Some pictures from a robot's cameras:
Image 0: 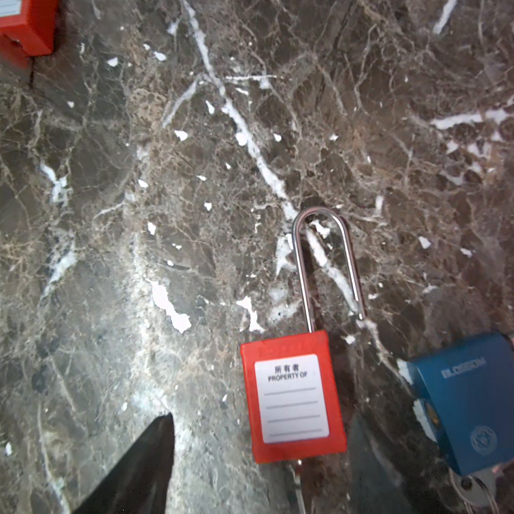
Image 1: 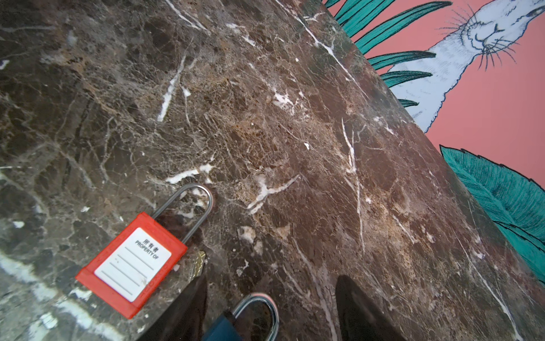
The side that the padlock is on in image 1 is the left.
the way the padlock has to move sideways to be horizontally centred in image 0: left.
